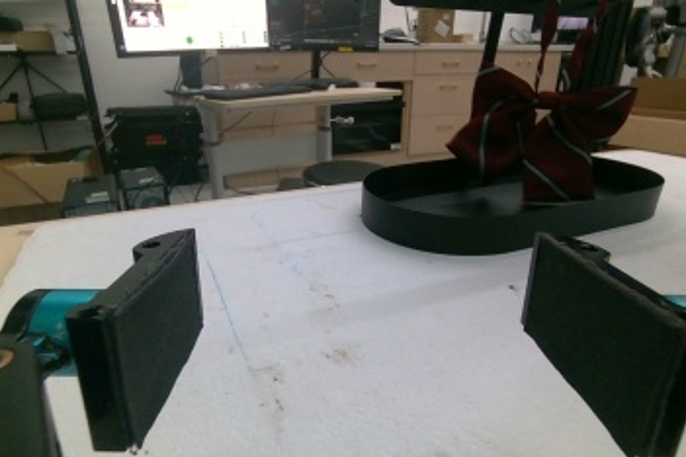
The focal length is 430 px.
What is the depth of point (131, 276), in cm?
7.5
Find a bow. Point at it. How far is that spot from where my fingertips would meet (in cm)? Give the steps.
Where the fingertips would meet: at (356, 262), depth: about 11.4 cm
Bow: at (503, 139), depth: about 42.1 cm
Ahead = object depth - fingertip depth = 42.1 - 11.4 = 30.7 cm
Right of the fingertips: about 17.2 cm
Down from the fingertips: about -10.2 cm
Total distance = sqrt(ahead^2 + right^2 + down^2) = sqrt(30.7^2 + 17.2^2 + (-10.2)^2) = 36.6 cm
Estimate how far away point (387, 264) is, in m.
0.302
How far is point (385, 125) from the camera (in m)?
2.512
